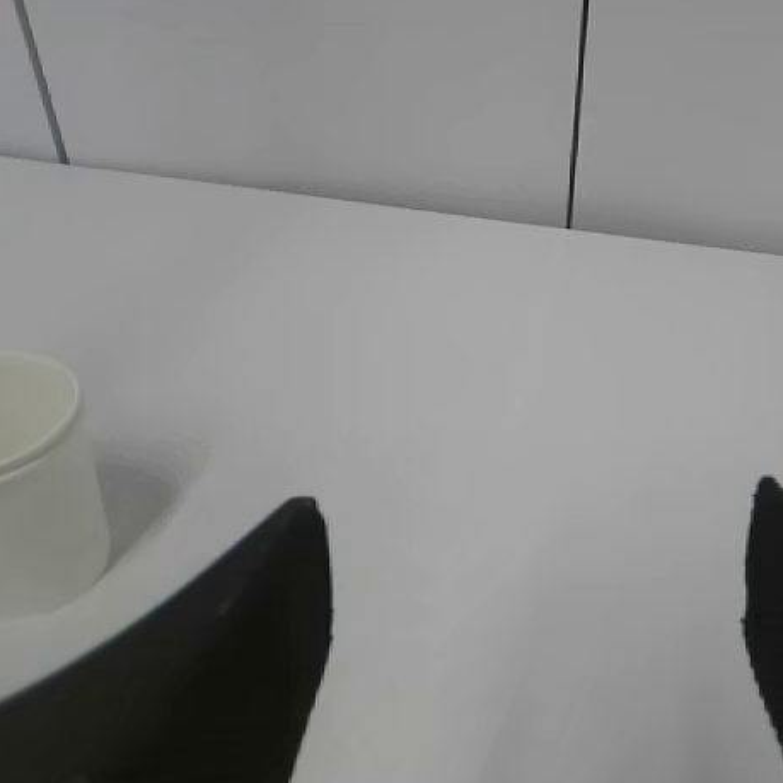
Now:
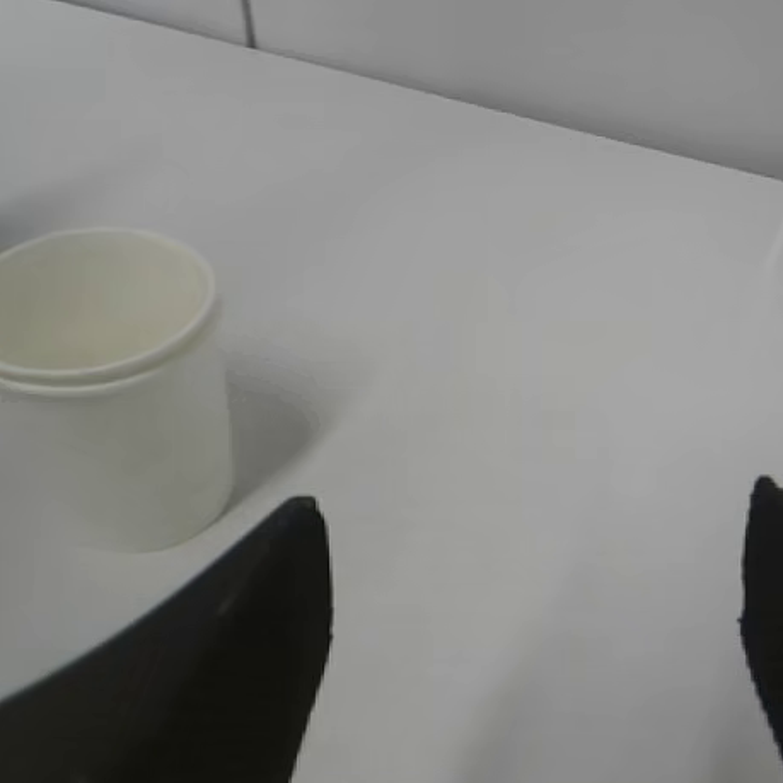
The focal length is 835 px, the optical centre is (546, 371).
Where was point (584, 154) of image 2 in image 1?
[383, 223]
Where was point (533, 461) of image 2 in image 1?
[364, 485]
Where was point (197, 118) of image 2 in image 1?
[16, 232]
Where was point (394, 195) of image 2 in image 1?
[217, 280]
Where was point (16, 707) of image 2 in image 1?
on the gripper
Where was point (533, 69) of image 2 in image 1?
[328, 154]
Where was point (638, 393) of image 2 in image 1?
[445, 418]
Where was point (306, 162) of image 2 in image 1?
[129, 261]
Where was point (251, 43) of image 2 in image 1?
[58, 154]
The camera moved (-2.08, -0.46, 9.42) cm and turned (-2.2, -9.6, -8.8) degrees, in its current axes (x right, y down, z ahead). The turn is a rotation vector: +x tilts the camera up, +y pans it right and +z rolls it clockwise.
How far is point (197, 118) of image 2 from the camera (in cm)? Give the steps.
Same point in image 1: (16, 232)
Lens distortion: small
Corrected for the turn = (16, 232) rotated by (2.2, 9.6, 8.8) degrees = (218, 148)
Shift in y = 148 - 118 = 30 px
Pixels from centre = 148 - 371 = -223 px
Depth = (focal length × move down - pixels from centre × move ahead) / shift = (835 × (-0.46) - (-223) × 9.42) / 30 = (-384.1 - (-2100.66)) / 30 = 1716.56 / 30 = 57.2 cm
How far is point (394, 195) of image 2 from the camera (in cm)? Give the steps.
Same point in image 1: (217, 280)
Lens distortion: small
Corrected for the turn = (217, 280) rotated by (2.2, 9.6, 8.8) degrees = (387, 216)
Shift in y = 216 - 195 = 21 px
Pixels from centre = 216 - 371 = -155 px
Depth = (focal length × move down - pixels from centre × move ahead) / shift = (835 × (-0.46) - (-155) × 9.42) / 21 = (-384.1 - (-1460.1)) / 21 = 1076 / 21 = 51.2 cm
